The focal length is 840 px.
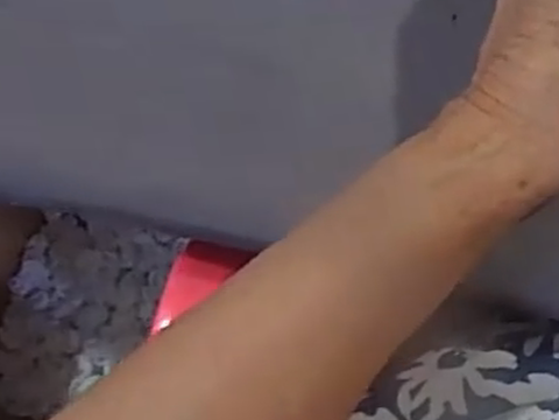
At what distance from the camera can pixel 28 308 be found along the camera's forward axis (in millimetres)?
913

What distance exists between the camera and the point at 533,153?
0.676 ft

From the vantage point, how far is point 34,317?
2.994 feet

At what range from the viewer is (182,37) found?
61.3cm

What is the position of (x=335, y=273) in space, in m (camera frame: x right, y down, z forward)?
(0.016, 0.017, 0.228)

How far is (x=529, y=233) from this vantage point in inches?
9.91

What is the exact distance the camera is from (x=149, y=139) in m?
0.59

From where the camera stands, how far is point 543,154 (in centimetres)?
20.6

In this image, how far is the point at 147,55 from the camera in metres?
0.59

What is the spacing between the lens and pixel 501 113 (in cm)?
21.0

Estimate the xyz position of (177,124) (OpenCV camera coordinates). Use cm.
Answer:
(-6.3, -5.9, 60.1)
